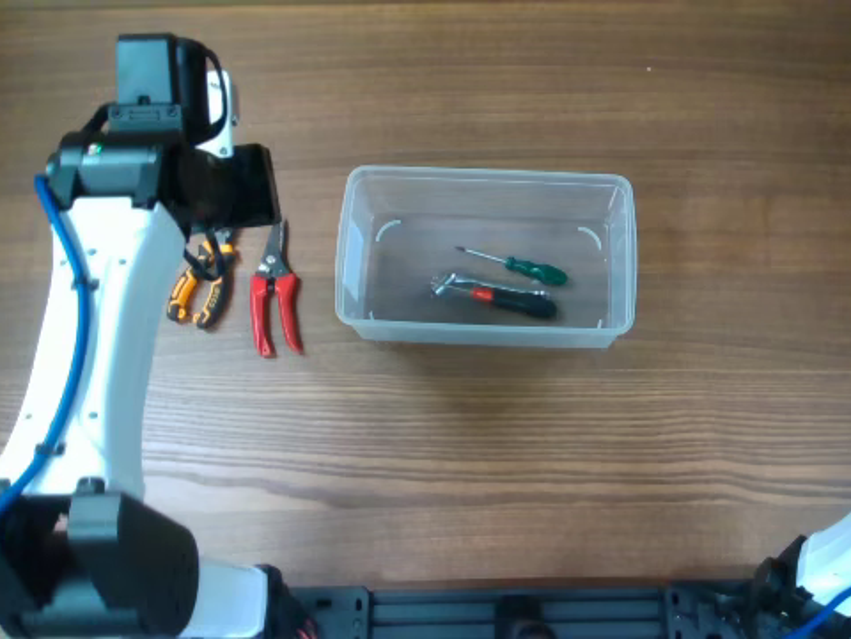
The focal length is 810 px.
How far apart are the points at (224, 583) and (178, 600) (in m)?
0.155
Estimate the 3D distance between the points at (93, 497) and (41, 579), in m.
0.083
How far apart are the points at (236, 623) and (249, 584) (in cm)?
3.4
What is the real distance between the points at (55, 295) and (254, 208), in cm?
24.1
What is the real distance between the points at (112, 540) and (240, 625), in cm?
27.5
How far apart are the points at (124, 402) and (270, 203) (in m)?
0.275
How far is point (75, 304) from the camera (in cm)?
44.9
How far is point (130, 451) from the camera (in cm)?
43.6
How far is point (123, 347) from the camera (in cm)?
44.5
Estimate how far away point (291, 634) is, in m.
0.724
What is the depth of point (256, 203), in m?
0.676
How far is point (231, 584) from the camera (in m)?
0.621
